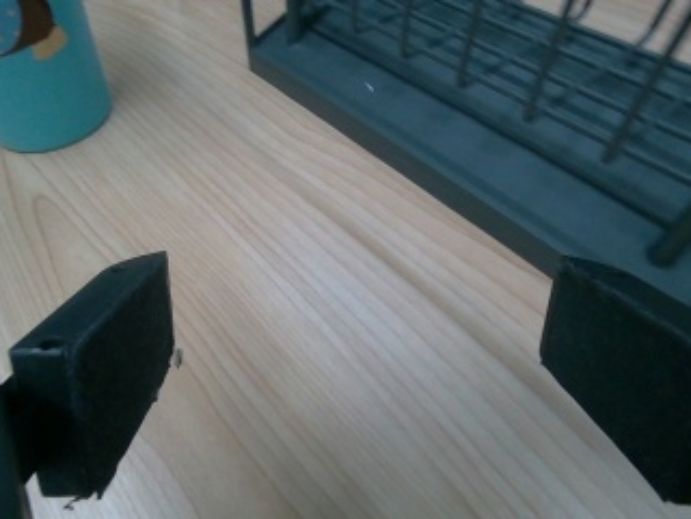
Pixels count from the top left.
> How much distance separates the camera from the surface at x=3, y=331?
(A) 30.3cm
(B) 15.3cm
(B)
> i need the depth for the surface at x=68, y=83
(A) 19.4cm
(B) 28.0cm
(A)
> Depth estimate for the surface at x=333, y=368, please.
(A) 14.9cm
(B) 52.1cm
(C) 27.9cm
(A)
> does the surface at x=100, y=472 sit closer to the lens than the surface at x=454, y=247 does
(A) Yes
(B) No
(A)
